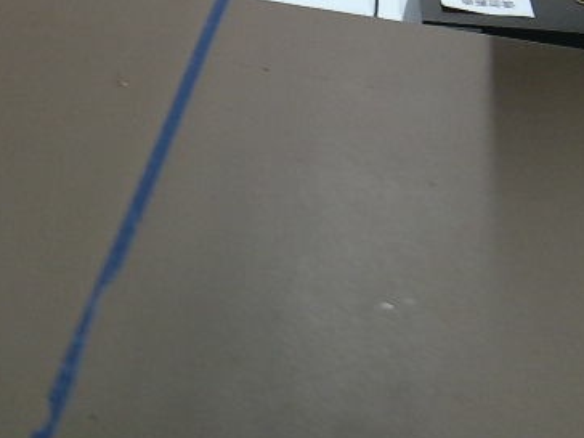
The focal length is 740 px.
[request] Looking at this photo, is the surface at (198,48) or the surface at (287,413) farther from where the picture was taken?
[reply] The surface at (198,48)
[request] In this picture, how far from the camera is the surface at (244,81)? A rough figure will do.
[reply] About 511mm
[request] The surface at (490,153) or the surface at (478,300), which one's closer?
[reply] The surface at (478,300)
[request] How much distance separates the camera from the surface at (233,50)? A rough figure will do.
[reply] About 528mm
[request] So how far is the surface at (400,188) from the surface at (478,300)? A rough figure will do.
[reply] About 86mm
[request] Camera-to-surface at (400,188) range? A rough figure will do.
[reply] About 466mm
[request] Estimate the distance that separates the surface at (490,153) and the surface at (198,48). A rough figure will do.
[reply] About 216mm
